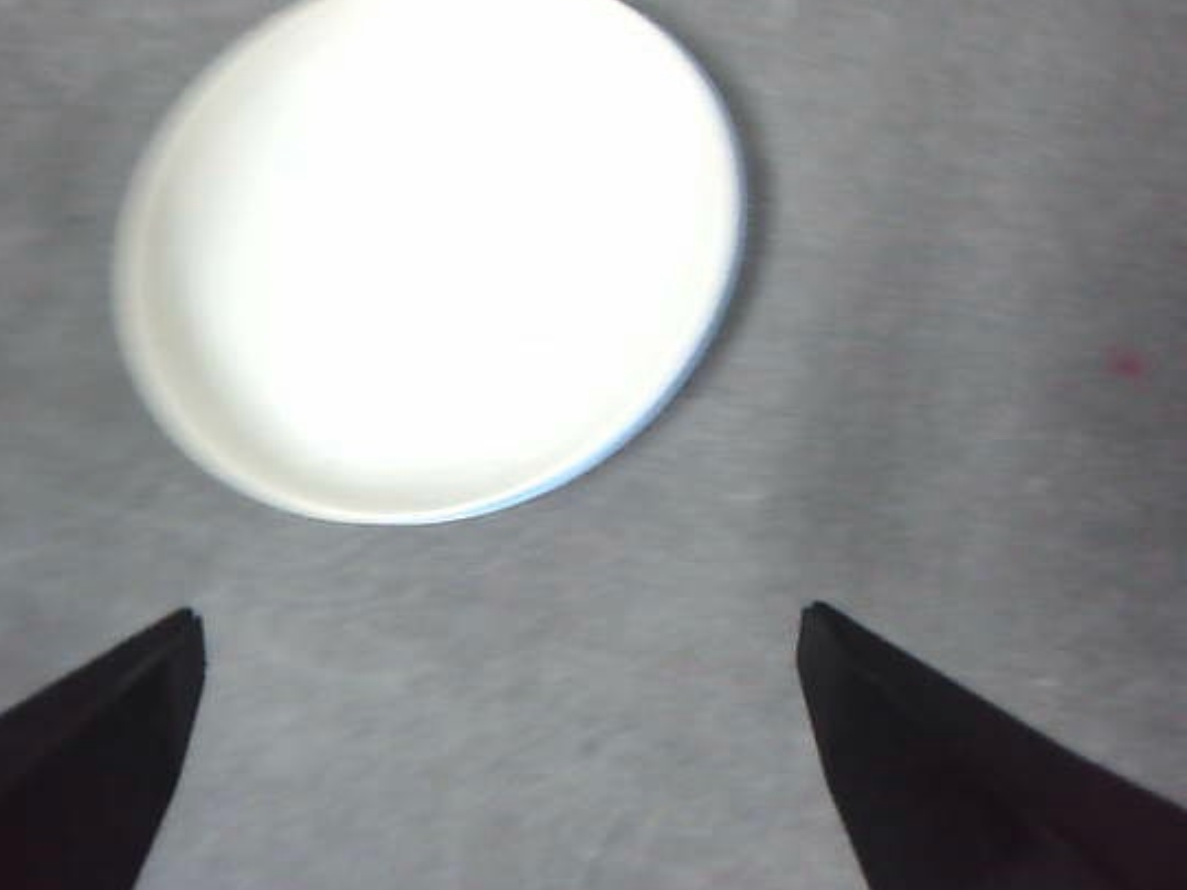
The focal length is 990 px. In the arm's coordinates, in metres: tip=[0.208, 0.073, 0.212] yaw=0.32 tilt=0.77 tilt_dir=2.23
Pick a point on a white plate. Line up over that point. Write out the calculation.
White plate: pixel (429, 240)
Going straight down, the gripper lands at: (689, 710)
Offset right in the picture ≈ -0.083 m
Offset up in the picture ≈ 0.162 m
Picture right, in the arm's axes = (cos(yaw), sin(yaw)) = (cos(0.32), sin(0.32)) = (0.949, 0.315)
Picture up, in the arm's axes = (-sin(yaw), cos(yaw)) = (-0.315, 0.949)
Move = offset right * picture right + offset up * picture up = -0.083 * (0.949, 0.315) + 0.162 * (-0.315, 0.949) = (-0.130, 0.128) m
New position = tip + move = (0.208, 0.073) + (-0.130, 0.128) = (0.078, 0.201) m
Length of the move = sqrt((-0.130)^2 + 0.128^2) = 0.182 m
Lined up to begin with (within 0.02 m)? 0.182 >= 0.02, so no
